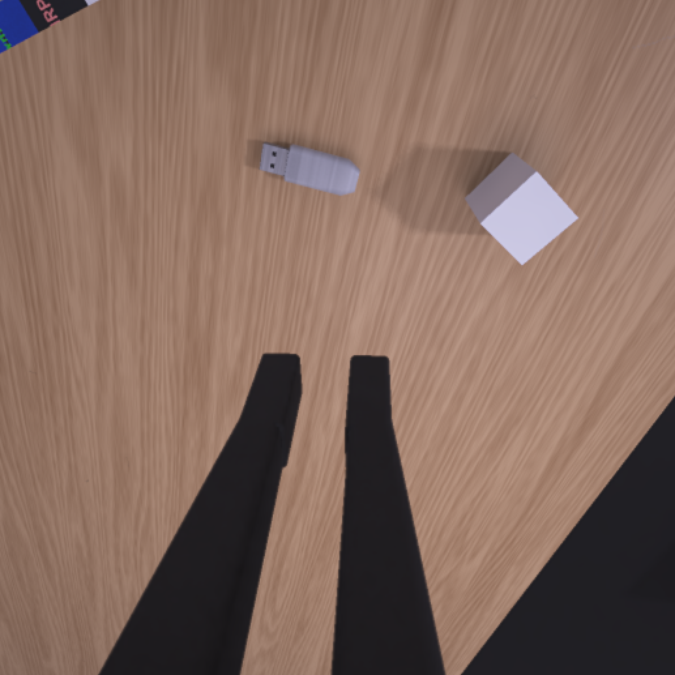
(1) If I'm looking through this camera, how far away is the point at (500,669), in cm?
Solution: 174.4 centimeters.
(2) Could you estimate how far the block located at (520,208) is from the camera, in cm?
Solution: 19.4 centimeters.
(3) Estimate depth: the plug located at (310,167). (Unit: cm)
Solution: 21.7 centimeters.
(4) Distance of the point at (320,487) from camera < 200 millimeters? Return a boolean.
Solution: False
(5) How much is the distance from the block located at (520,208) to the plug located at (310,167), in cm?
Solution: 9.4 centimeters.
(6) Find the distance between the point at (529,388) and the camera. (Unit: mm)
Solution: 289 millimeters.
